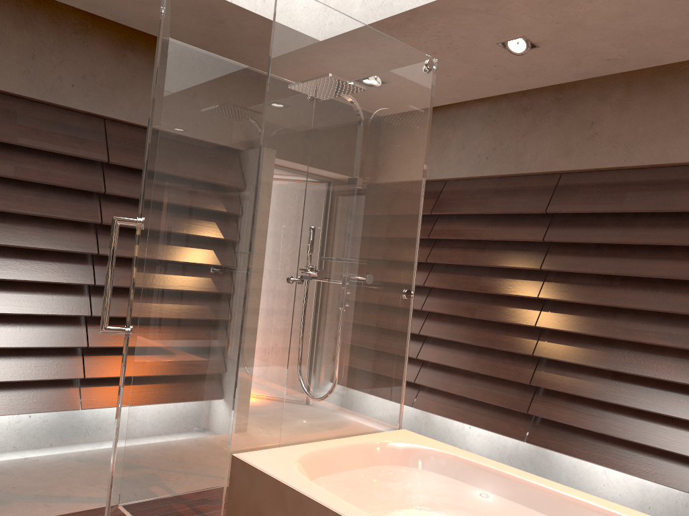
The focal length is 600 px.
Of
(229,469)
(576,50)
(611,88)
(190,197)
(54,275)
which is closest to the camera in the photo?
(229,469)

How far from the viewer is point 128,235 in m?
3.83

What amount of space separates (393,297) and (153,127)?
122cm

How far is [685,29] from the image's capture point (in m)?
2.85

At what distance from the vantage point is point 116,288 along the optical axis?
381 centimetres

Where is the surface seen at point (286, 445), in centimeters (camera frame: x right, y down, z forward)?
(-22, 72, 228)

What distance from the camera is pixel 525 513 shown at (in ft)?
6.70

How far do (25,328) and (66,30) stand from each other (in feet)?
5.79

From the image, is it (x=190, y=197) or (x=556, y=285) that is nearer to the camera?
(x=190, y=197)

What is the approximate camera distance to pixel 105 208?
3696 mm

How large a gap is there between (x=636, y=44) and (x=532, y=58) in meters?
0.54

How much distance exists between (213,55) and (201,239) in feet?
3.02

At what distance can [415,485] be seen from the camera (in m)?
2.21

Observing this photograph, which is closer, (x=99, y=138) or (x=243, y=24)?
(x=243, y=24)

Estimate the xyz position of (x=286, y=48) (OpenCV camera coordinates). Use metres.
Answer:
(-0.21, -0.77, 2.19)

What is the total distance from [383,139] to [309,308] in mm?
799

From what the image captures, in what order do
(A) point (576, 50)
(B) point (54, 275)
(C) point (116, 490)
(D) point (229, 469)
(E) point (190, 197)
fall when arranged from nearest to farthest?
(D) point (229, 469)
(C) point (116, 490)
(E) point (190, 197)
(A) point (576, 50)
(B) point (54, 275)

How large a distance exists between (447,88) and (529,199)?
946 mm

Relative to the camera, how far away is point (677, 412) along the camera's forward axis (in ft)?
10.7

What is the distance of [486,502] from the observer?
2.11m

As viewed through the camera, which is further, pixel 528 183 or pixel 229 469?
pixel 528 183

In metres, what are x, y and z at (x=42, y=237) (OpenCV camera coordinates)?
(-1.75, -0.12, 3.45)

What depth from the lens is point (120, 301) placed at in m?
3.78
